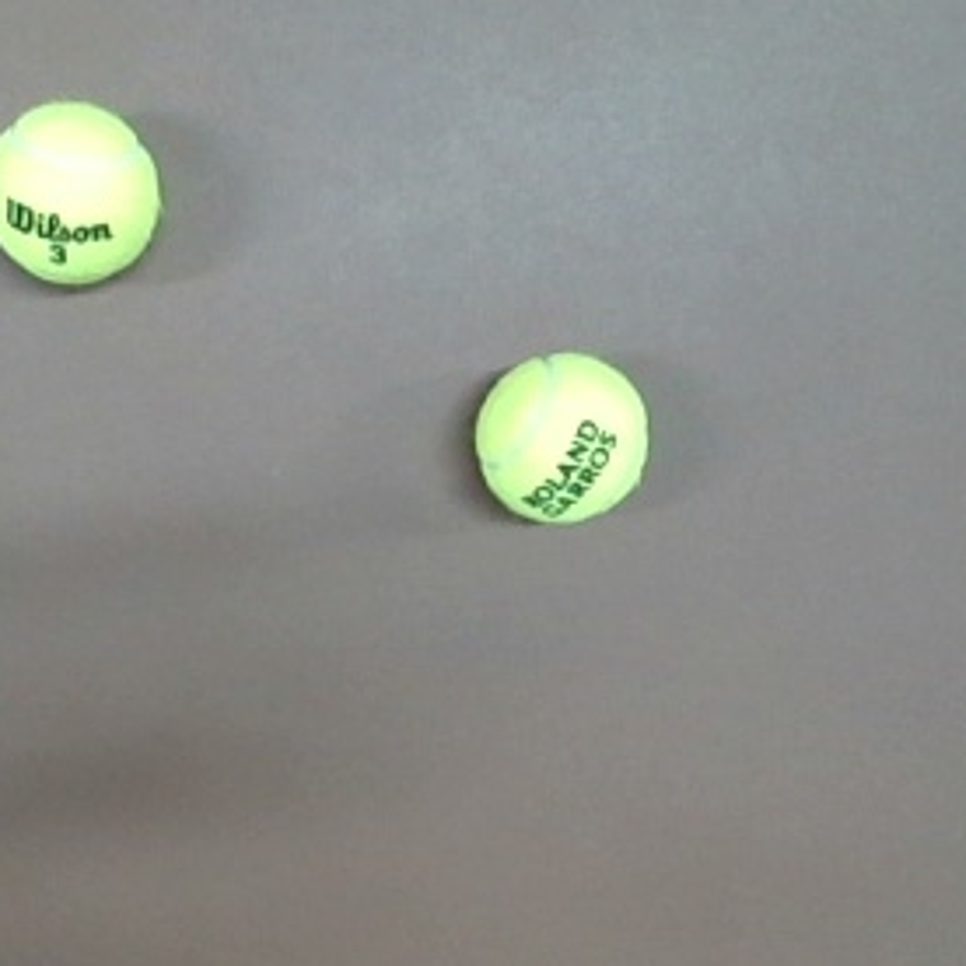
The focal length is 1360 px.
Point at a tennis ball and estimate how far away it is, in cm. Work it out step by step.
Location: (68, 187)
Edge pixels: (71, 103), (71, 285)
Size in pixels = 285 - 103 = 182 px
Real size ~ 6.7 cm
Distance from the camera = focal length * real size / size in pixels = 1360 * 6.7 / 182 = 50.1 cm
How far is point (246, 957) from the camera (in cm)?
64.3
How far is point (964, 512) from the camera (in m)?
0.587
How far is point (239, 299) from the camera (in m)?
0.570
